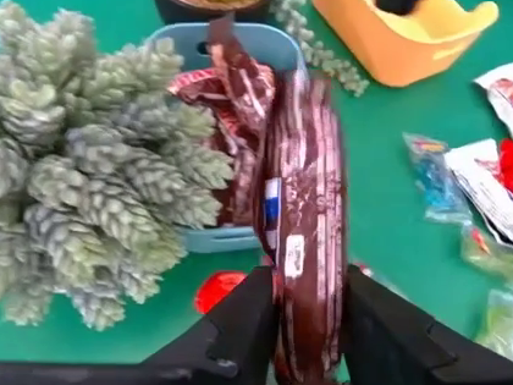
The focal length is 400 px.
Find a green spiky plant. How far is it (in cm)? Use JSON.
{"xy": [42, 170], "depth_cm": 13.9}
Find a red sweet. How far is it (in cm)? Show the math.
Position in the image: (221, 282)
Endpoints: (195, 307), (234, 271)
Apparent span = √((234 − 195)² + (307 − 271)²) = 53 px
True span ≈ 3.0 cm
Depth = focal length × true span / apparent span = 400 × 3.0 / 53 = 22.6 cm
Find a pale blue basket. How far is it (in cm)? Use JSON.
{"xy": [270, 45], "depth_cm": 28.2}
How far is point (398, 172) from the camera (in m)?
0.306
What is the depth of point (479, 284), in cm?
27.3
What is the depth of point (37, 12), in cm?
33.8
